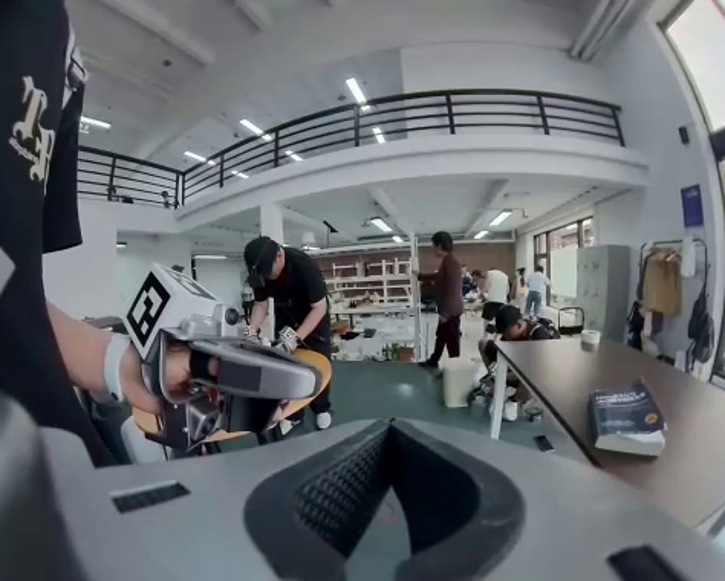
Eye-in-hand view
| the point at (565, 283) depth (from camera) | 14.7 feet |
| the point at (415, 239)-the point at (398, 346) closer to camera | The point at (415, 239) |
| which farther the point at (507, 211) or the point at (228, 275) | The point at (228, 275) |
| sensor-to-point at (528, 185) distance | 10.5 feet |
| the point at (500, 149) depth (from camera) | 7.4 feet |
